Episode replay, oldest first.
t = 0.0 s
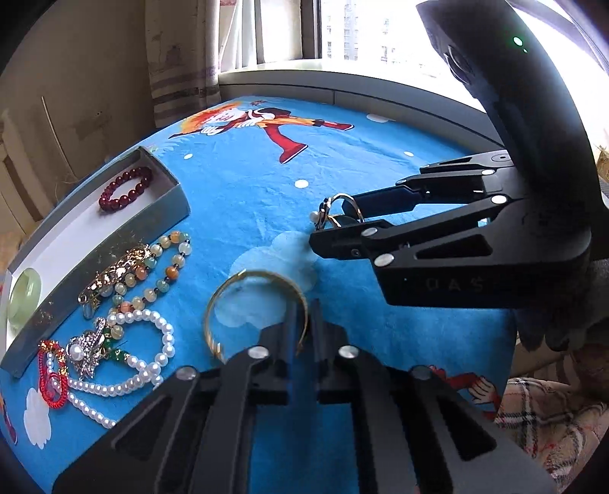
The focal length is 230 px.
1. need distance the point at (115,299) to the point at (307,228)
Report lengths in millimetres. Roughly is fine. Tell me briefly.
Just about 154 millimetres.
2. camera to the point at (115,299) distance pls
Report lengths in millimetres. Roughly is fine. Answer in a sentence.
The depth is 125 millimetres.
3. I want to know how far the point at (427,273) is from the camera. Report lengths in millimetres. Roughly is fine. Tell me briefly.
65 millimetres, roughly.
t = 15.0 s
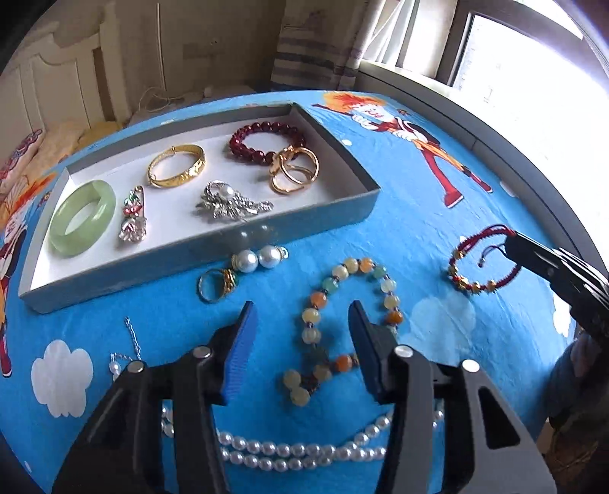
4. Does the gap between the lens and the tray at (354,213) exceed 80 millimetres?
yes
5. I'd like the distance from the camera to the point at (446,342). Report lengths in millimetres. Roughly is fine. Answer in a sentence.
I'd estimate 127 millimetres.
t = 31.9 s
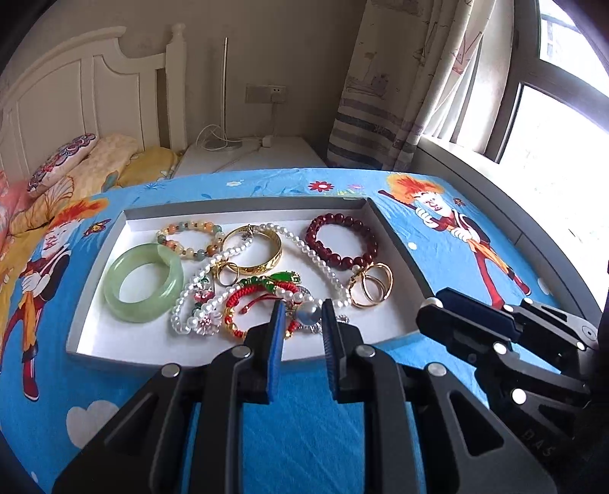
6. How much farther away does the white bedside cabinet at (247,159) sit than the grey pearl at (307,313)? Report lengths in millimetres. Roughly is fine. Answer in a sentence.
The white bedside cabinet at (247,159) is 586 millimetres farther back.
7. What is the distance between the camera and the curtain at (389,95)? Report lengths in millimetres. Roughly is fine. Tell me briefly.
Approximately 622 millimetres.
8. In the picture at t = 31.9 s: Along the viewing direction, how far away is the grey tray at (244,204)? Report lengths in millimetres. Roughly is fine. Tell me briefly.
About 240 millimetres.
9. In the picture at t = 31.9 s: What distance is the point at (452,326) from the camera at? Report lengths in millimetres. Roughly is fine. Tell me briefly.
93 millimetres.
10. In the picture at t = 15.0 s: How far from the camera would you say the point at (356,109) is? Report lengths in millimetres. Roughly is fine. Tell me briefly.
Approximately 336 millimetres.
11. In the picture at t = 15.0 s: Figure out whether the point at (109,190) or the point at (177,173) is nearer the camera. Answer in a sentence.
The point at (109,190) is nearer the lens.
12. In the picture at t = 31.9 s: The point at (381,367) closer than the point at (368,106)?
yes
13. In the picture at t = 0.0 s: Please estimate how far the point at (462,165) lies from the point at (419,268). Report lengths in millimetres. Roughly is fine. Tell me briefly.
106 millimetres or so.
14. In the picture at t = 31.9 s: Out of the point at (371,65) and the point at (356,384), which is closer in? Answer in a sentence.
The point at (356,384) is in front.
